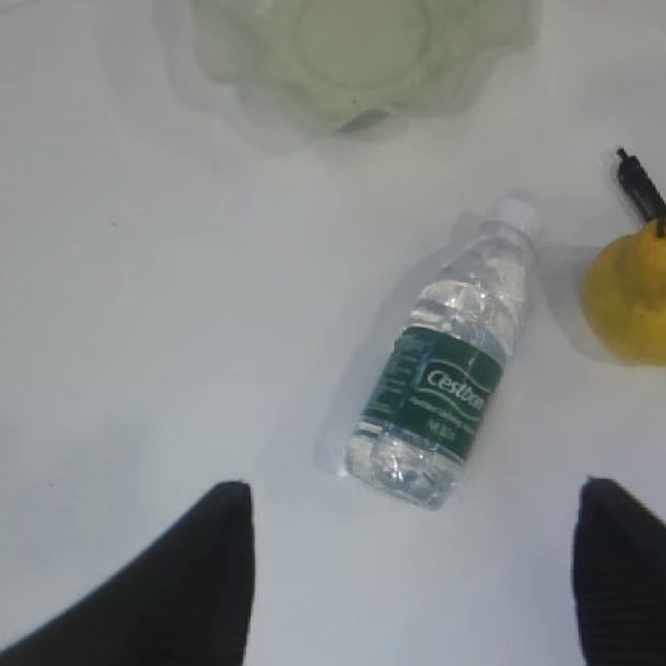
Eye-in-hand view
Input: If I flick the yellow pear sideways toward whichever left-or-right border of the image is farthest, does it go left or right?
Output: left
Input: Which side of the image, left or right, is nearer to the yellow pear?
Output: right
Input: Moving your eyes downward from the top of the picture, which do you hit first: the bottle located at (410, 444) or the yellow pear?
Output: the yellow pear
